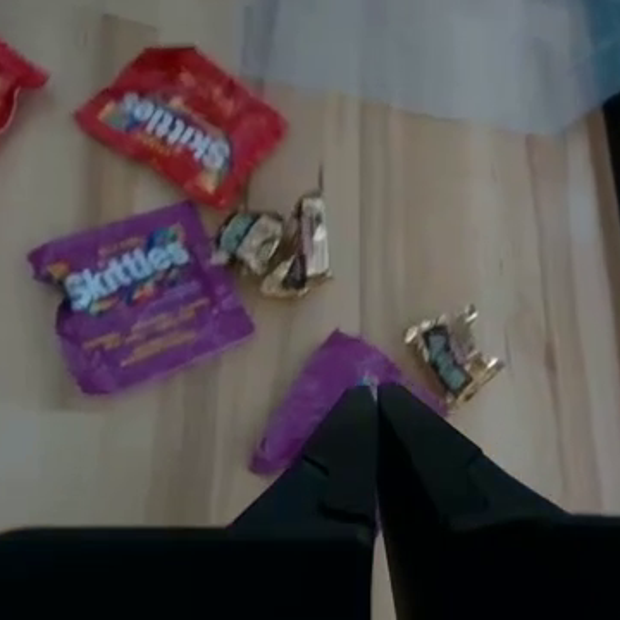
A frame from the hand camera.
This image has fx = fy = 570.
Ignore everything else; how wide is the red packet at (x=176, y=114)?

About 7.9 centimetres

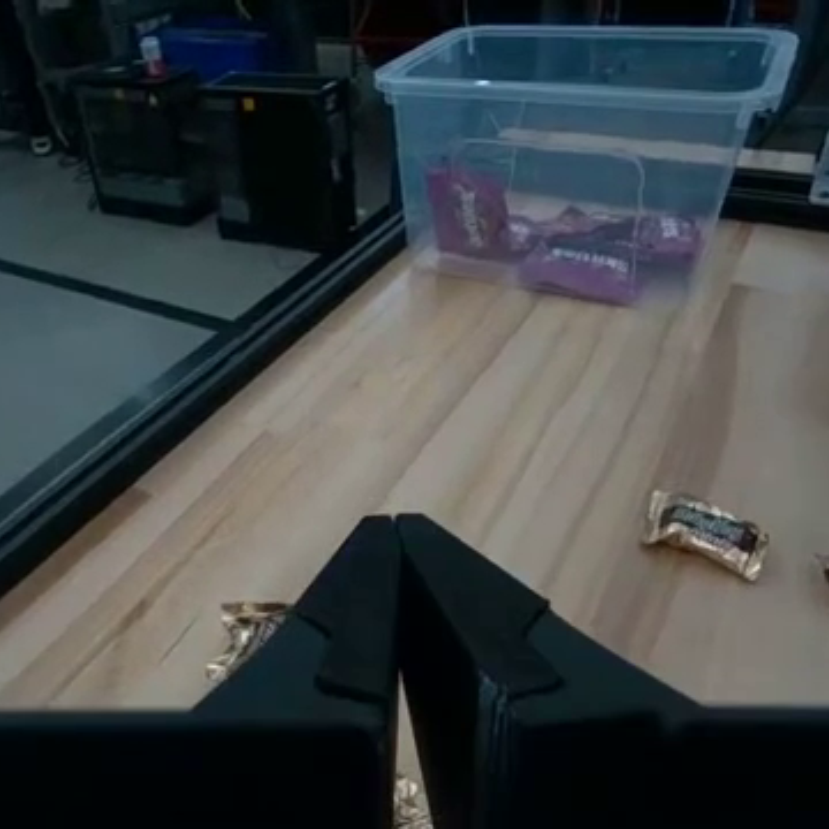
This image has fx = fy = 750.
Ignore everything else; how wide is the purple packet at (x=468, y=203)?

About 5.3 centimetres

